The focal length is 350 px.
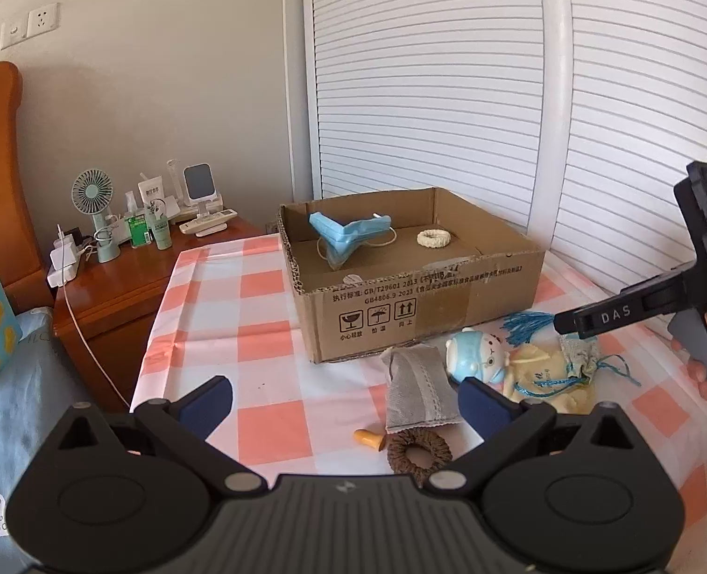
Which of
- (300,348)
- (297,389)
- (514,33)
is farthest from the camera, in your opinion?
(514,33)

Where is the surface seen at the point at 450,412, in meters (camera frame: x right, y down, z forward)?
(0.072, 0.093, 0.239)

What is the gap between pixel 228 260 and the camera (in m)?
0.485

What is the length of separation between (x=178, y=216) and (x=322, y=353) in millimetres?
688

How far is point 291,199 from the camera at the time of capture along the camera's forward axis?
1.143m

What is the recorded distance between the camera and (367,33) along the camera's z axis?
698mm

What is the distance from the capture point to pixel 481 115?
1.888ft

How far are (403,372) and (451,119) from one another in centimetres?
57.7

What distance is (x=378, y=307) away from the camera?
0.950 feet

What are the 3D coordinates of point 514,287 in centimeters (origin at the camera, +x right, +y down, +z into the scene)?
(16.4, -0.1, 32.8)

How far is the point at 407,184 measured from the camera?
0.807 m

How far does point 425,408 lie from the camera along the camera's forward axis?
0.238 m

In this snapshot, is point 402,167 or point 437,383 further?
point 402,167

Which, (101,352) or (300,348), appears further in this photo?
(101,352)

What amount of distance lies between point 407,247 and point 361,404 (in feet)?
0.856

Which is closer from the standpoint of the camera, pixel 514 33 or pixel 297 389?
pixel 297 389

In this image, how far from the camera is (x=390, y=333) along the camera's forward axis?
0.308m

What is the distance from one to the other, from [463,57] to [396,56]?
0.615 ft

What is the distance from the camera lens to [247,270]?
1.506 feet

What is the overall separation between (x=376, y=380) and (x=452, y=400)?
72 millimetres

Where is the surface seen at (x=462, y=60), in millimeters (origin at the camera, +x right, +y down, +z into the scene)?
(215, -443, 550)

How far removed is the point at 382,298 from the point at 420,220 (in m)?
0.293

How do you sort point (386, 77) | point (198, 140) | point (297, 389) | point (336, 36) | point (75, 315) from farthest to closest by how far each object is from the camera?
point (198, 140) > point (336, 36) > point (386, 77) > point (75, 315) > point (297, 389)
